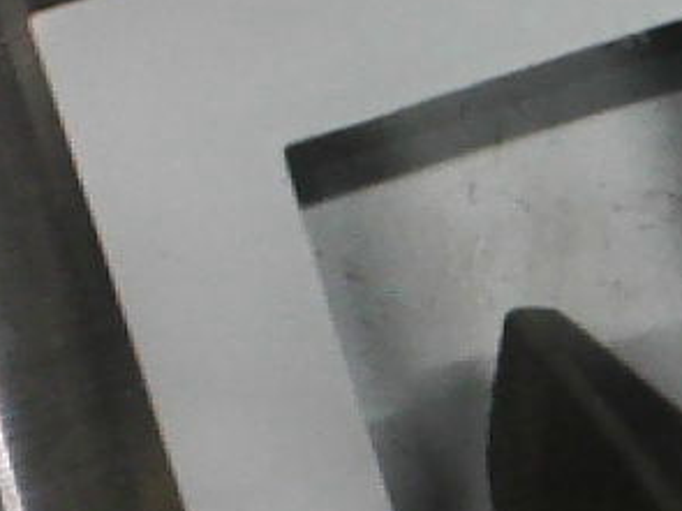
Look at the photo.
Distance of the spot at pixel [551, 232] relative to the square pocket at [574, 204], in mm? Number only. 4
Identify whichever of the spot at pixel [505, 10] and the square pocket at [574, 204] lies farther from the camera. square pocket at [574, 204]
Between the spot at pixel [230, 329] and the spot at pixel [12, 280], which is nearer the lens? spot at pixel [230, 329]
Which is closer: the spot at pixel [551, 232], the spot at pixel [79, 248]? spot at pixel [551, 232]
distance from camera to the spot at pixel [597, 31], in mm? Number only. 120
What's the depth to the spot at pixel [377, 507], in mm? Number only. 126
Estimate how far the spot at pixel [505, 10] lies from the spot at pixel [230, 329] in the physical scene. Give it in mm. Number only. 44
